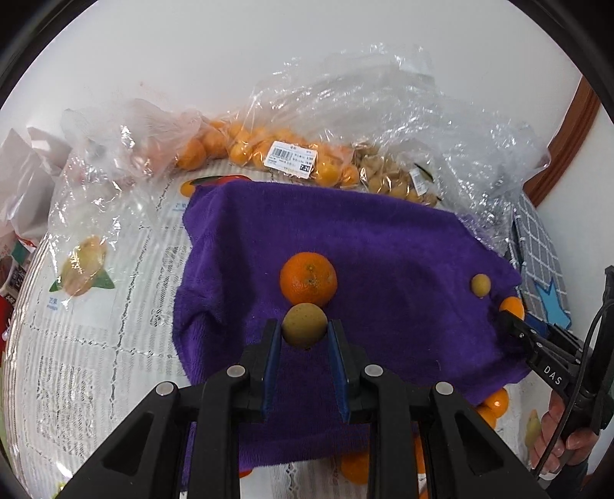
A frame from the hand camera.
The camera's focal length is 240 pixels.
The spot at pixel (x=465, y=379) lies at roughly 16.2 centimeters from the camera.
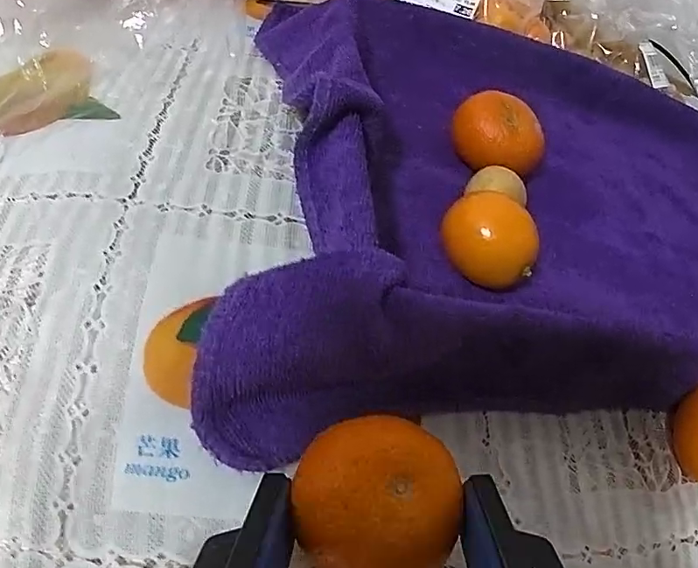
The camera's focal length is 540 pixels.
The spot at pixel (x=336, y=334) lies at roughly 12.7 centimeters from the camera.
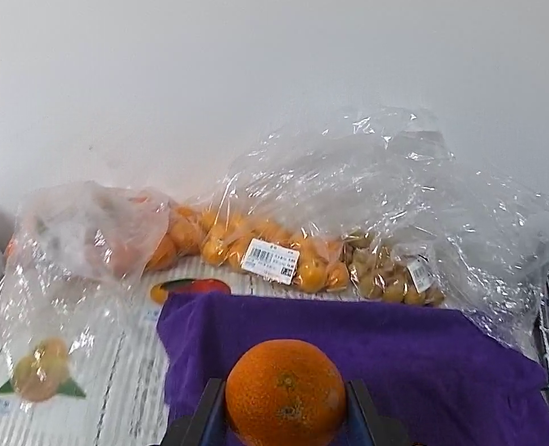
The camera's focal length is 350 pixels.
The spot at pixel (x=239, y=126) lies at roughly 40.9 centimeters from the camera.
